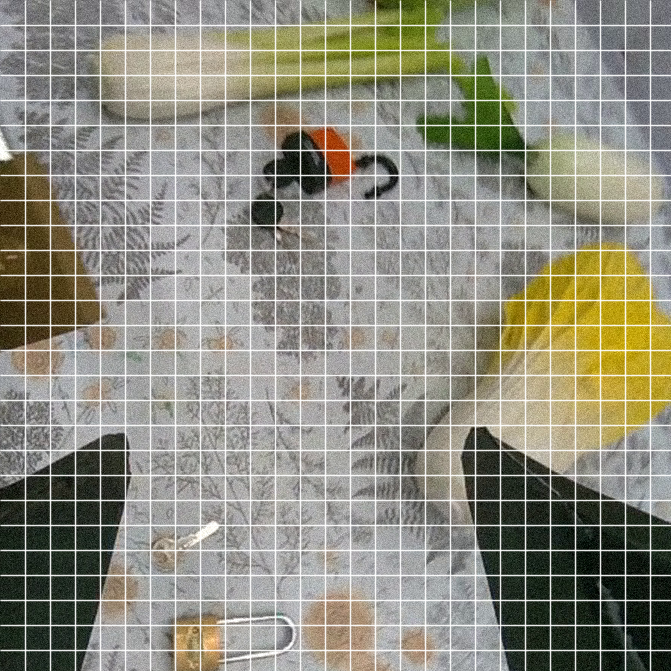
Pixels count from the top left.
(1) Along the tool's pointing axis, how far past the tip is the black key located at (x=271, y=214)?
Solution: ~27.7 cm
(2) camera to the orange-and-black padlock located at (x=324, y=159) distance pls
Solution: ~43.6 cm
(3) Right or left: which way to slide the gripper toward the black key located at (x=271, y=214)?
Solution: left
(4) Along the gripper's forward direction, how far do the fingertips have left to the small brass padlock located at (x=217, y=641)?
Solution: ~1.8 cm
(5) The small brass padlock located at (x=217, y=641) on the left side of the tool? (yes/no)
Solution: yes
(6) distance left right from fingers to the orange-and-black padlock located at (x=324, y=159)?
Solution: 1.7 cm to the right
